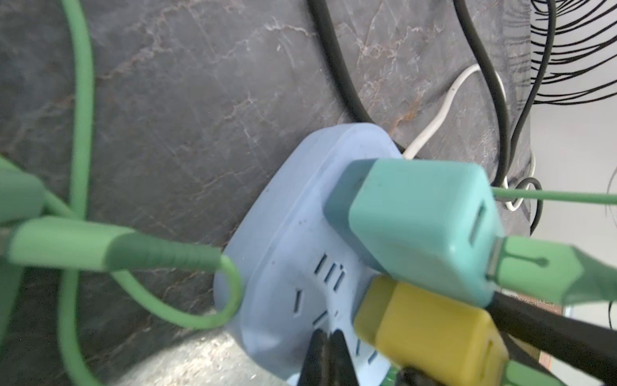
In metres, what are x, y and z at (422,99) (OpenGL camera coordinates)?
(0.081, 0.061, -0.180)

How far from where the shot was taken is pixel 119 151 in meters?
0.085

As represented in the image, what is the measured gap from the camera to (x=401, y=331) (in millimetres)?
94

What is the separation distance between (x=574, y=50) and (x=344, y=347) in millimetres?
478

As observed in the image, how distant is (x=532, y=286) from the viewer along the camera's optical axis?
0.065 m

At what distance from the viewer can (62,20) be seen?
75 mm

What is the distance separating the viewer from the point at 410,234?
2.64 inches

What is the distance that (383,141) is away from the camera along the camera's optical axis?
0.111m

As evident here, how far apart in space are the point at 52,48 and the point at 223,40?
4.7 centimetres

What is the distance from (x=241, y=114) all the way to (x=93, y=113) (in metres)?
0.044

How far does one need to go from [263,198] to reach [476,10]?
0.248 m

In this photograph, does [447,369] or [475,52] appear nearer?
[447,369]

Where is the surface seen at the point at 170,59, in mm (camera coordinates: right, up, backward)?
(-45, 41, -90)

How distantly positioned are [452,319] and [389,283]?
26 mm

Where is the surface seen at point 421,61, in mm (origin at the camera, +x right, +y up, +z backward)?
(78, 84, -175)

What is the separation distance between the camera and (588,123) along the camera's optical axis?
340 mm

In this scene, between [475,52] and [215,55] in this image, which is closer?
[215,55]

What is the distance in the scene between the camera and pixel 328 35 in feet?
0.399

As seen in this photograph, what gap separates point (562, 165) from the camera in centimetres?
37.7

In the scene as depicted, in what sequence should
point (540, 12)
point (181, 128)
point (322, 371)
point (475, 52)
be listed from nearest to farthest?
point (322, 371)
point (181, 128)
point (475, 52)
point (540, 12)

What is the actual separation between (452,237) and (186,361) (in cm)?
10.0

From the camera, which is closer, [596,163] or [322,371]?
[322,371]

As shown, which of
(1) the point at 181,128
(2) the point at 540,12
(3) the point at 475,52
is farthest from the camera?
(2) the point at 540,12
